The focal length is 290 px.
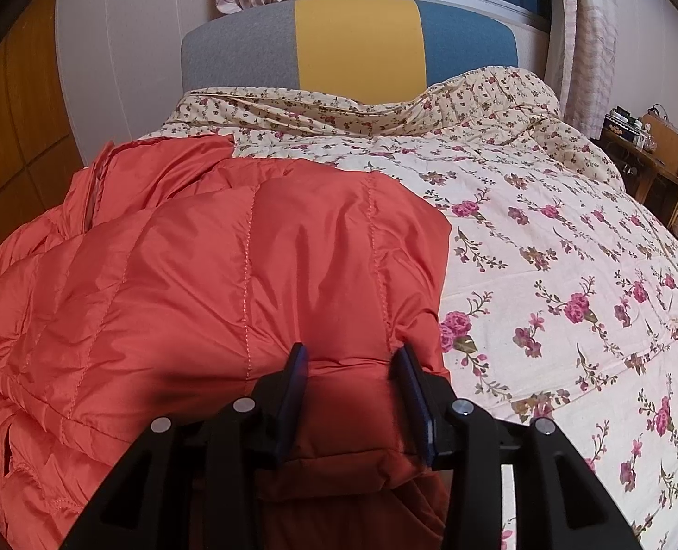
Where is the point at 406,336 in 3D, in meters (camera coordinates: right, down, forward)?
(0.027, 0.025, 0.111)

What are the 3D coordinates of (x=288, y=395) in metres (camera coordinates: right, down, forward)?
(-0.015, 0.036, 0.079)

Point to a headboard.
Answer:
[355, 39]

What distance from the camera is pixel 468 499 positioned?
0.039 metres

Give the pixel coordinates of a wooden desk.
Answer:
(647, 156)

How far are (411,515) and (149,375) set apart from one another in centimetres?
11.4

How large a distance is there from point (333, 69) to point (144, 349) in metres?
0.846

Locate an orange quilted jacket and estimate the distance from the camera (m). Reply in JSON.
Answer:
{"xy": [202, 271], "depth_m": 0.118}

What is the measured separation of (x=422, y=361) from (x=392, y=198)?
0.267 feet

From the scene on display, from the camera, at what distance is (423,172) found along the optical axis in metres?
0.259

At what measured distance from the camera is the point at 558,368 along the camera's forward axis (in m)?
0.114

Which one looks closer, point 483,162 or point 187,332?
point 187,332

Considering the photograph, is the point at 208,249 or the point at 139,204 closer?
the point at 208,249

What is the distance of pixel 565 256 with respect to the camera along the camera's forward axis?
6.81 inches

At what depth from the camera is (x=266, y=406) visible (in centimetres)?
7.3

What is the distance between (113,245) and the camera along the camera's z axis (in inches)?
4.92

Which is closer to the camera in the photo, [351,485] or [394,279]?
[351,485]

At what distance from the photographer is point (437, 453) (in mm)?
57

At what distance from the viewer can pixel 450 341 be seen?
0.136 metres

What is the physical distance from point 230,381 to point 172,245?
0.232 feet
